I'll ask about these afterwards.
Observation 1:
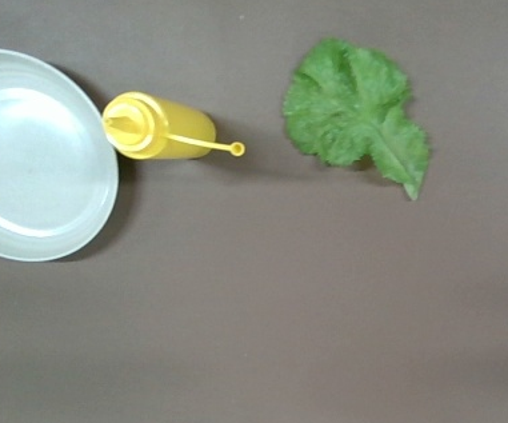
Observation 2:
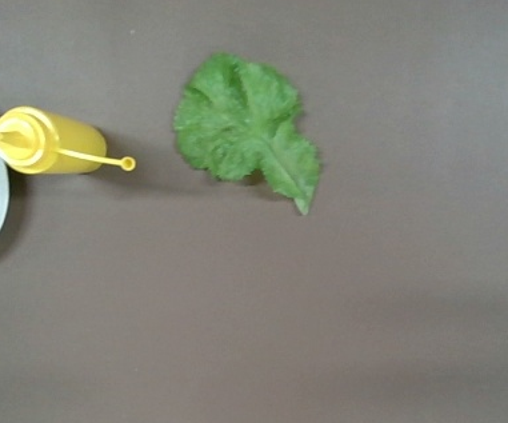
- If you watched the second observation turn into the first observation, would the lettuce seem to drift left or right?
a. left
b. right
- b. right
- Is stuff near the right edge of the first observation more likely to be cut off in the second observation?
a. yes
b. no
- b. no
